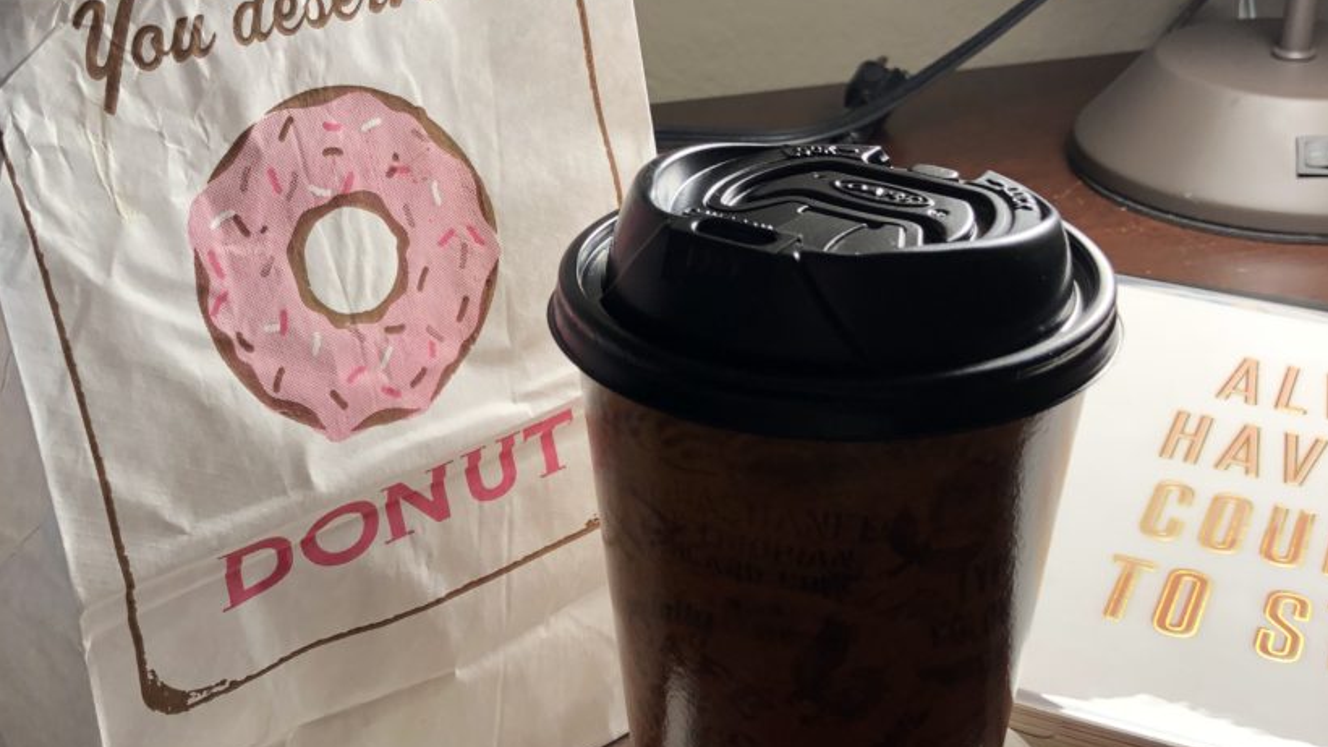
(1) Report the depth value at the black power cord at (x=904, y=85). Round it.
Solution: Approximately 88 centimetres.
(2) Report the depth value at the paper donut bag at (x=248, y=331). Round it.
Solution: Approximately 53 centimetres.
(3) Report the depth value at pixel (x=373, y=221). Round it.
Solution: Approximately 55 centimetres.
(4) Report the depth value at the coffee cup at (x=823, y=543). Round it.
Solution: Approximately 46 centimetres.
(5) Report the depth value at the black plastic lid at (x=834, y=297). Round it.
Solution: Approximately 44 centimetres.
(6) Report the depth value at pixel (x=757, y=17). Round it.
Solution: Approximately 93 centimetres.
